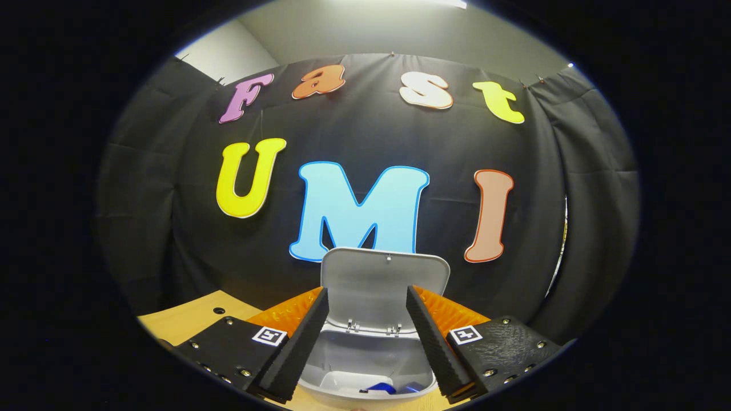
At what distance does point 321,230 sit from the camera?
44.9cm

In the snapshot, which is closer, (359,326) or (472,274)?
(359,326)

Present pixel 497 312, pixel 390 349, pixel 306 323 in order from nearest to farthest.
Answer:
pixel 306 323, pixel 390 349, pixel 497 312

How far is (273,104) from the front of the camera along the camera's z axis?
0.524 metres

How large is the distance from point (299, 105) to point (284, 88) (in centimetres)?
18.5

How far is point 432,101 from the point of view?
454 mm

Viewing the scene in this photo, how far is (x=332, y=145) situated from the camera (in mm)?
475

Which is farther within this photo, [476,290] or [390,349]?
[476,290]

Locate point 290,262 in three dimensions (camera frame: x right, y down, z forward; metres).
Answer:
(-0.224, 0.170, 0.480)

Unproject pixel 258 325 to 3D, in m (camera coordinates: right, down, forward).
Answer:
(-0.058, 0.069, 0.065)

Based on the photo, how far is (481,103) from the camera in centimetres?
43.2

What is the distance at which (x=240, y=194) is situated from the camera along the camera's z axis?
1.636ft

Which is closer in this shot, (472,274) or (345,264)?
(345,264)

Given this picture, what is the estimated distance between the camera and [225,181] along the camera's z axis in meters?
0.503

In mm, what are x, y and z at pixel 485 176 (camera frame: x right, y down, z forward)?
(329, -110, 418)

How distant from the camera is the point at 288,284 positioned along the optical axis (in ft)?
1.604

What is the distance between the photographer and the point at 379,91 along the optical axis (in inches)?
18.71

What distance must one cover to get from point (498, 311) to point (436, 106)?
82.6 centimetres

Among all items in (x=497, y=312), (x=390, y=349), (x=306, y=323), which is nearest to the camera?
(x=306, y=323)

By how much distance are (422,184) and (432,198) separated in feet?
0.162

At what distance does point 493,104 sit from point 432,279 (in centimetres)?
69.2

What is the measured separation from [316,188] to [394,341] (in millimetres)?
428

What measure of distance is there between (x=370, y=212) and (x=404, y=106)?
0.384 m
